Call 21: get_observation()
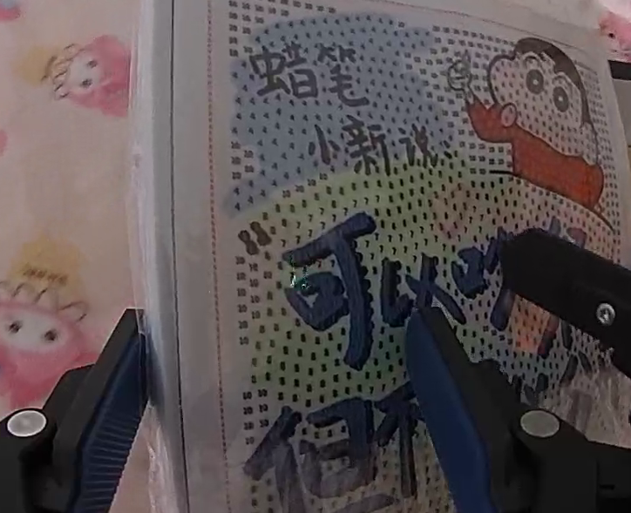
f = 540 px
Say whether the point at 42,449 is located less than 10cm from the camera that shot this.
Yes
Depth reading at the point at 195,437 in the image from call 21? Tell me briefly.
Depth: 9.9cm.
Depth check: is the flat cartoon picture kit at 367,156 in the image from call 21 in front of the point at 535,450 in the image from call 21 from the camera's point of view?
No
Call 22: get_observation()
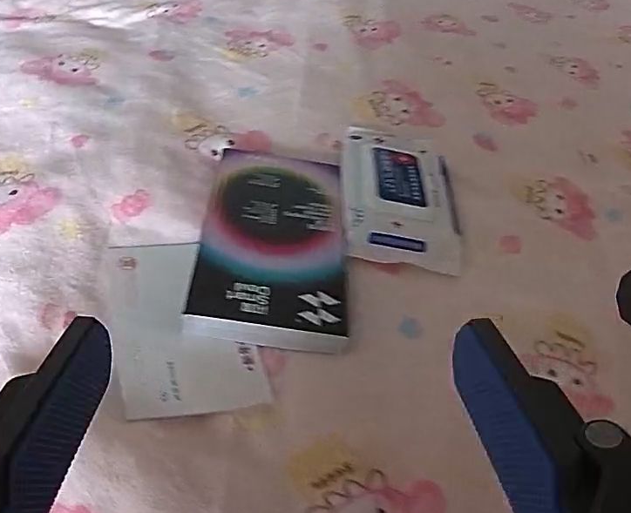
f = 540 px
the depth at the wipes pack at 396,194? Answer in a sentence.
The camera is 42.7cm from the wipes pack at 396,194.
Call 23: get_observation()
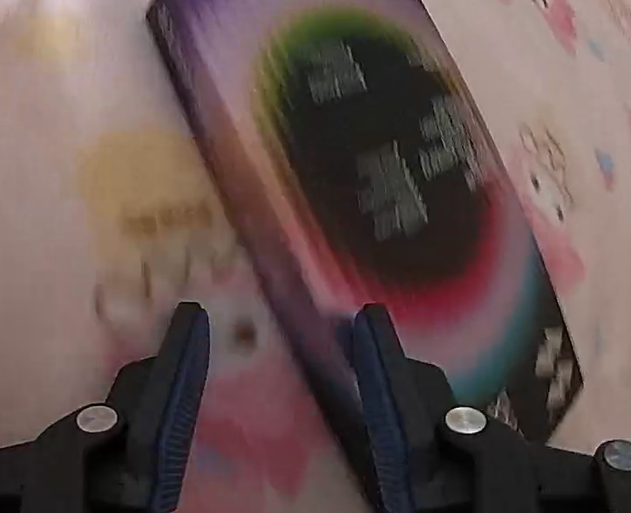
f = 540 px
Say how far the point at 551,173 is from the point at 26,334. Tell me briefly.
Approximately 23.6cm.
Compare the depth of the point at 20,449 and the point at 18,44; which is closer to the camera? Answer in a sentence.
It's the point at 20,449.
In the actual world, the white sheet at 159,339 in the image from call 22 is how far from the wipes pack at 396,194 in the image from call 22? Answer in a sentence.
I'd say 21.8cm.
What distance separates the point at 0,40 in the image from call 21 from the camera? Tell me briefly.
Roughly 33.5cm.
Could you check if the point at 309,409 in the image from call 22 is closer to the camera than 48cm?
Yes
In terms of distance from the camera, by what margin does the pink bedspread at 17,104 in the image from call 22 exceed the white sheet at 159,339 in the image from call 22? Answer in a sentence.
The pink bedspread at 17,104 in the image from call 22 sits 11.9cm further back.
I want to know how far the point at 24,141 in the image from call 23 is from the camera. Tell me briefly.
10.1cm or so.
